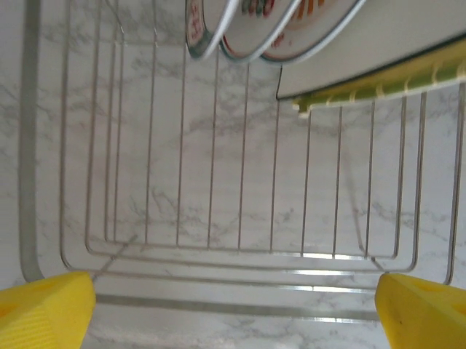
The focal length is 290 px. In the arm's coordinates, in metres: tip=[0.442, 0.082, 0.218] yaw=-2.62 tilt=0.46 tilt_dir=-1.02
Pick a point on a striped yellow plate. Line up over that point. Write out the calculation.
Striped yellow plate: at (378, 91)
Going straight down, the gripper lands at: (237, 218)
Error right in the image ≈ 0.099 m
Error up in the image ≈ 0.100 m
Image right, in the arm's axes = (cos(yaw), sin(yaw)) = (cos(-2.62), sin(-2.62)) = (-0.867, -0.498)
Image up, in the arm's axes = (-sin(yaw), cos(yaw)) = (0.498, -0.867)
Move = error right * image right + error up * image up = 0.099 * (-0.867, -0.498) + 0.100 * (0.498, -0.867) = (-0.036, -0.136) m
New position = tip + move = (0.442, 0.082) + (-0.036, -0.136) = (0.406, -0.054) m
Length of the move = sqrt((-0.036)^2 + (-0.136)^2) = 0.141 m
Lined up before moving (within 0.02 m)? 0.141 >= 0.02, so no
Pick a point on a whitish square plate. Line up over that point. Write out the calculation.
Whitish square plate: at (393, 43)
Going straight down, the gripper lands at: (237, 218)
Error right in the image ≈ 0.090 m
Error up in the image ≈ 0.116 m
Image right, in the arm's axes = (cos(yaw), sin(yaw)) = (cos(-2.62), sin(-2.62)) = (-0.867, -0.498)
Image up, in the arm's axes = (-sin(yaw), cos(yaw)) = (0.498, -0.867)
Move = error right * image right + error up * image up = 0.090 * (-0.867, -0.498) + 0.116 * (0.498, -0.867) = (-0.020, -0.145) m
New position = tip + move = (0.442, 0.082) + (-0.020, -0.145) = (0.422, -0.063) m
Length of the move = sqrt((-0.020)^2 + (-0.145)^2) = 0.146 m
Lined up before moving (within 0.02 m)? 0.146 >= 0.02, so no
